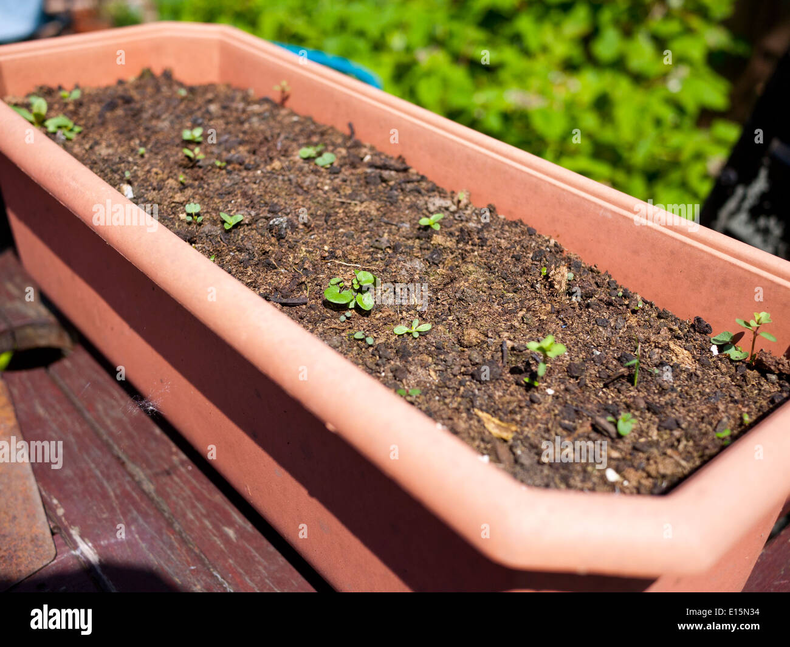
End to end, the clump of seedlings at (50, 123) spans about 5.7cm.
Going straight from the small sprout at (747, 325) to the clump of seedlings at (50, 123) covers 54.0cm.
